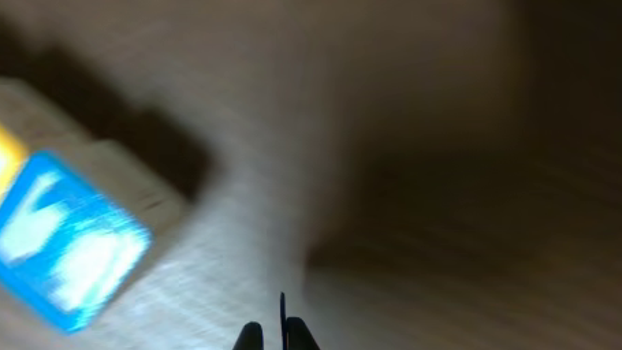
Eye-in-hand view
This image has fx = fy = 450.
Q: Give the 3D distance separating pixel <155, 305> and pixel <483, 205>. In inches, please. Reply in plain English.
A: A string stretched from pixel <155, 305> to pixel <483, 205> would measure 3.5 inches.
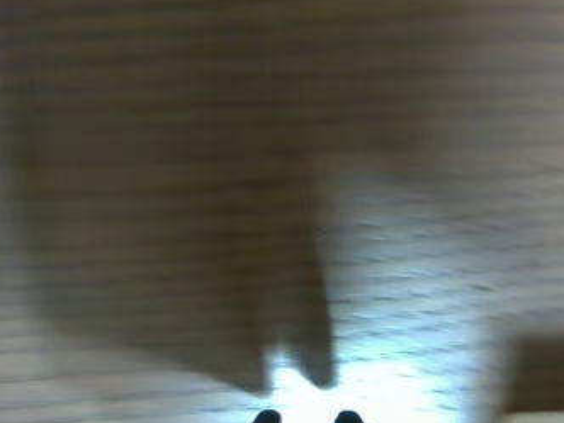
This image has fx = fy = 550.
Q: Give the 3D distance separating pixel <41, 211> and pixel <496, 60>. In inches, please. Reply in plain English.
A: A string stretched from pixel <41, 211> to pixel <496, 60> would measure 3.1 inches.
